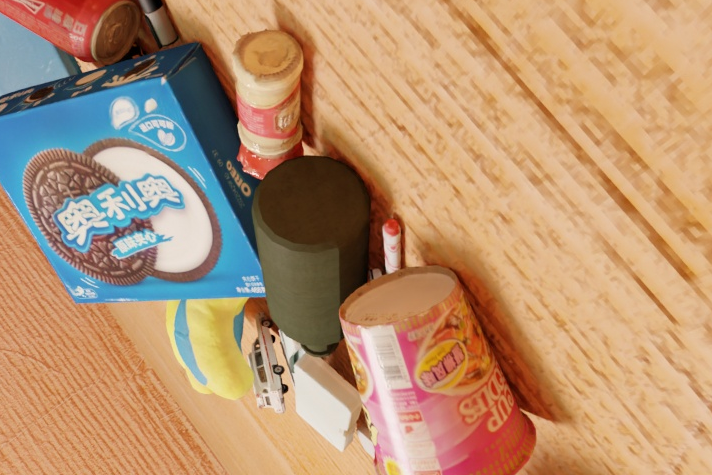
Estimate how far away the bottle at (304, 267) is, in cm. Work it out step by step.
Endpoints: (313, 156), (313, 354)
True size ≈ 13.6 cm
Size in the image = 354 − 156 = 198 px
Focal length ≈ 920 px
Distance = focal length × true size ÷ size in the image = 920 × 13.6 ÷ 198 = 63.2 cm
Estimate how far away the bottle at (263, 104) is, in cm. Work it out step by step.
Endpoints: (263, 29), (263, 177)
True size ≈ 9.0 cm
Size in the image = 177 − 29 = 148 px
Distance = focal length × true size ÷ size in the image = 920 × 9.0 ÷ 148 = 55.9 cm
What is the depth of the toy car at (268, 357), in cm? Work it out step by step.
Endpoints: (259, 315), (277, 413)
True size ≈ 10.5 cm
Size in the image = √((277 − 259)² + (413 − 315)²) = 100 px
Distance = focal length × true size ÷ size in the image = 920 × 10.5 ÷ 100 = 96.6 cm
